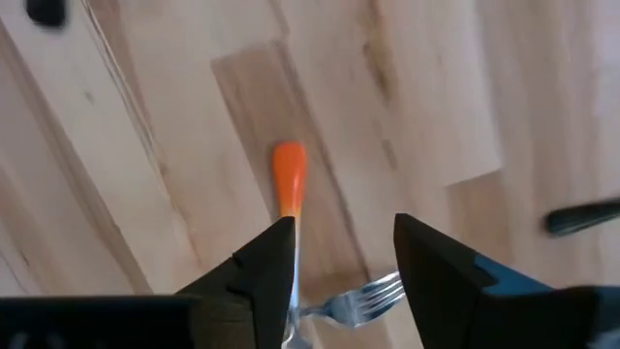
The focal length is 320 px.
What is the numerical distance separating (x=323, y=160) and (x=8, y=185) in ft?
0.57

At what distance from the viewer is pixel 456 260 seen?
70mm

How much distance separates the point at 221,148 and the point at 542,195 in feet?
0.57

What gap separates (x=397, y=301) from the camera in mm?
186

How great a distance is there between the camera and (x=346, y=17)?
14.4 centimetres

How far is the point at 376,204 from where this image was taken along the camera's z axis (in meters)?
0.17

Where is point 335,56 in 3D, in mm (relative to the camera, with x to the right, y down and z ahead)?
(10, -56, 149)

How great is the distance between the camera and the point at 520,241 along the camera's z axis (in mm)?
174

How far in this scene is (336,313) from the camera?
190mm

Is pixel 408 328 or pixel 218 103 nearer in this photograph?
pixel 218 103

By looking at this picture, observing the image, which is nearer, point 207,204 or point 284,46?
point 284,46

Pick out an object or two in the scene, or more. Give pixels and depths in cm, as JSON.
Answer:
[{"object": "red-handled fork", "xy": [289, 179], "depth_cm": 16.5}]

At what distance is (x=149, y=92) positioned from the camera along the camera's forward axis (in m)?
0.16

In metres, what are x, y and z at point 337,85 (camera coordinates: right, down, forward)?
(0.011, -0.044, 0.153)

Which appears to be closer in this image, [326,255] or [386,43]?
[386,43]

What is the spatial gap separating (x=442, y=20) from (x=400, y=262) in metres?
0.11

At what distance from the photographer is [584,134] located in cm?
15.7
